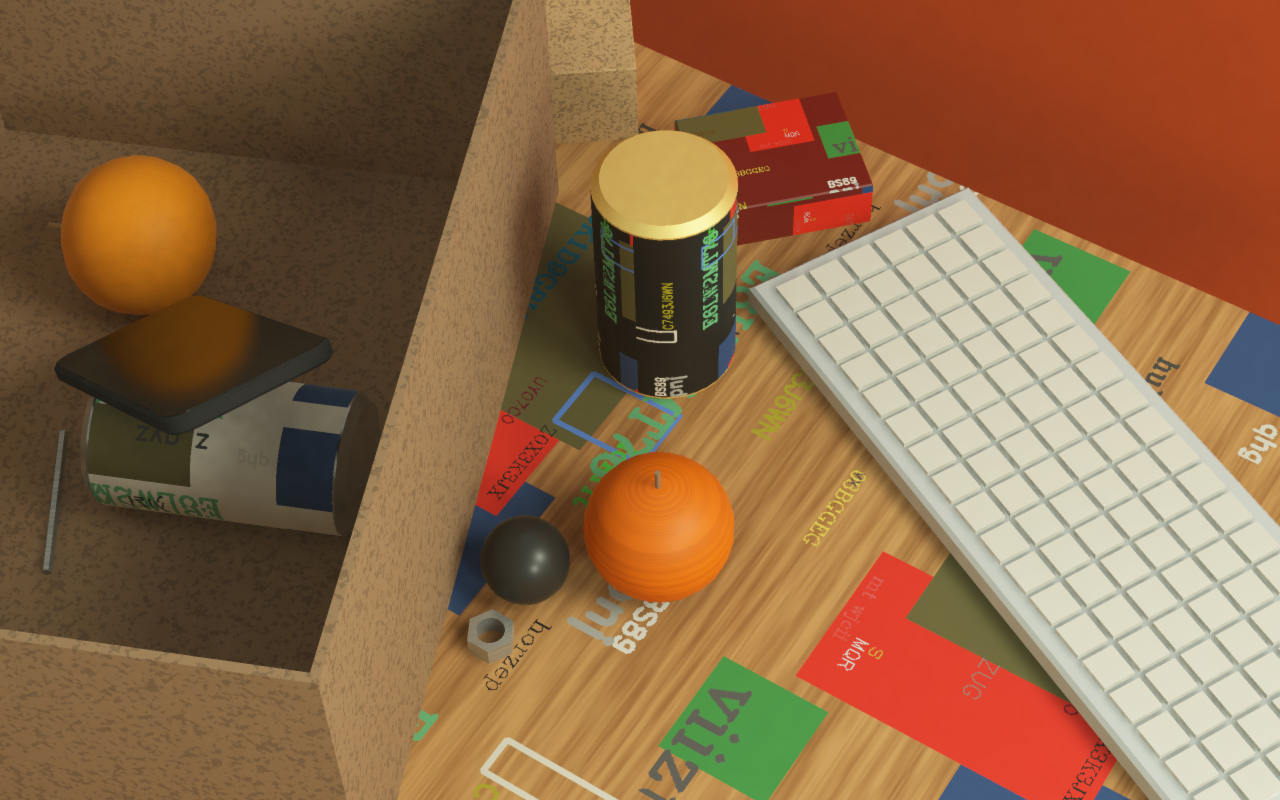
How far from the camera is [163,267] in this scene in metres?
1.121

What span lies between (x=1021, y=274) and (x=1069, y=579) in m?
0.179

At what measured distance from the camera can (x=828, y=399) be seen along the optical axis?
1129 millimetres

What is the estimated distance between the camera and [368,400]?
1066 mm

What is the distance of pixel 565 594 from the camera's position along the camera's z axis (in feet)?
3.504

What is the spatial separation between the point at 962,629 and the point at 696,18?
28.79 inches

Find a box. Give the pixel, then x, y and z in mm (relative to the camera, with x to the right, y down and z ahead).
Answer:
(592, 70), at (-24, -166, 1200)

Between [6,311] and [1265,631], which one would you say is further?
[6,311]

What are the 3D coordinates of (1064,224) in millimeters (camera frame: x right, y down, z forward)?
(287, -119, 1607)

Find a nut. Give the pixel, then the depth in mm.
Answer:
(489,624), 1053 mm

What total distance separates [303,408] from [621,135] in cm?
27.4

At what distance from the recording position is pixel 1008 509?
107.1 cm

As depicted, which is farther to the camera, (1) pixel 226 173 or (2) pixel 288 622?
(1) pixel 226 173

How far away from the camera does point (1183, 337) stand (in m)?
1.151

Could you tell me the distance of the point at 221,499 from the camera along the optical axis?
41.44 inches

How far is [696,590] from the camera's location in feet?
3.422

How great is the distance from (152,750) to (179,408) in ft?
0.453

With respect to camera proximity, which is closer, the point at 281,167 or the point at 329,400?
the point at 329,400

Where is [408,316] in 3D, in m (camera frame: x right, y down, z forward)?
(-0.114, -0.041, 1.166)
